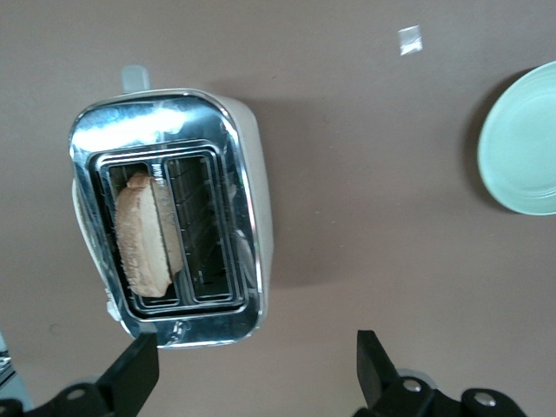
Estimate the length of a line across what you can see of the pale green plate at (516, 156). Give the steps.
Real size ~ 17.0 cm
Opposite edges: (516, 82), (516, 211)
Size in pixels = 211 - 82 = 129 px
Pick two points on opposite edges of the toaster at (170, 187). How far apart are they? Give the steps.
Real size ~ 24.4 cm
Opposite edges: (162, 89), (183, 346)
Size in pixels = sqrt((183 - 162)**2 + (346 - 89)**2) = 258 px
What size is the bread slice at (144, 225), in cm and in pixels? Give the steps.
Real size ~ 10.7 cm
Opposite edges: (135, 173), (158, 297)
Size in pixels = sqrt((158 - 135)**2 + (297 - 173)**2) = 126 px
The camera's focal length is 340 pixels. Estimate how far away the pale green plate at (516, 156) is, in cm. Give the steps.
Depth = focal length * real size / size in pixels = 340 * 17.0 / 129 = 44.8 cm
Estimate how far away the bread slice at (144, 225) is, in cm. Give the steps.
Depth = focal length * real size / size in pixels = 340 * 10.7 / 126 = 28.9 cm
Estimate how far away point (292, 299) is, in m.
0.527
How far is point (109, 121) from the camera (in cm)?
27.4
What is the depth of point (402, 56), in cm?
42.4
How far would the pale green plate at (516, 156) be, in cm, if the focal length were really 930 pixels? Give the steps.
Depth = focal length * real size / size in pixels = 930 * 17.0 / 129 = 122.6 cm
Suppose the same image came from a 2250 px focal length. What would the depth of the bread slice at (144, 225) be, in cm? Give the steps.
Depth = focal length * real size / size in pixels = 2250 * 10.7 / 126 = 191.1 cm
